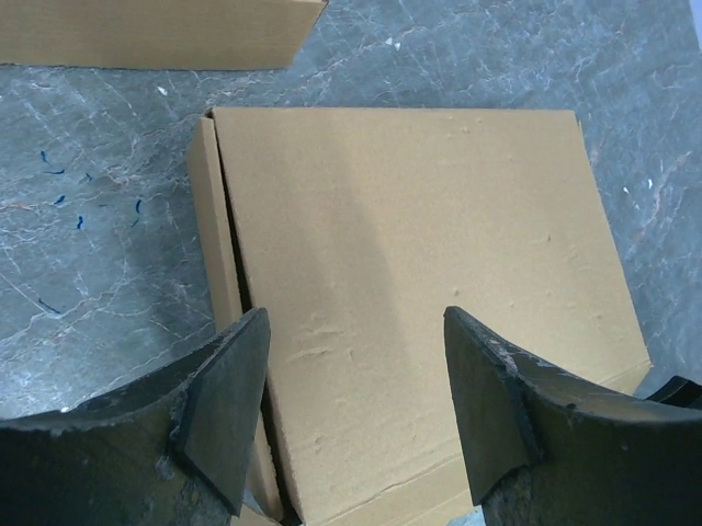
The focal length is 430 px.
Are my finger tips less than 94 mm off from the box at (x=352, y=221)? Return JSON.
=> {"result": true}
